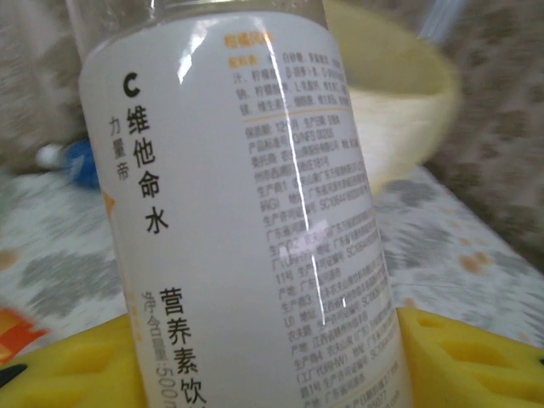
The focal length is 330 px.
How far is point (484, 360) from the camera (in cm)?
7.0
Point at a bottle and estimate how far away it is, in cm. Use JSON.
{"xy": [235, 184], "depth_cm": 6.1}
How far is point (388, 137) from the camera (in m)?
0.232
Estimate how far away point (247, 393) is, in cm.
6.0
